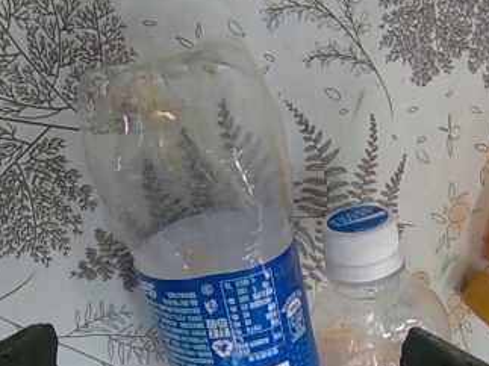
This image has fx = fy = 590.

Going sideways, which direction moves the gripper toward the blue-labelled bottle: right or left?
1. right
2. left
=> 2
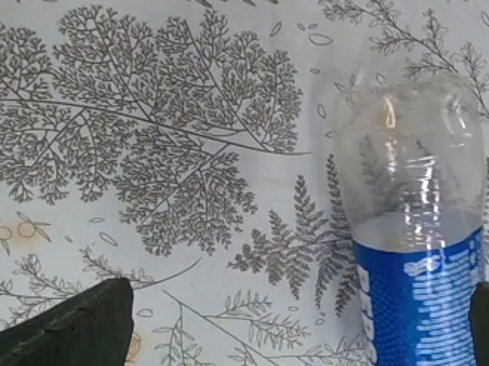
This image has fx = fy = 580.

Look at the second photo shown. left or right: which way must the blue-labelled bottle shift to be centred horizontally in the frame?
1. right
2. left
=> 2
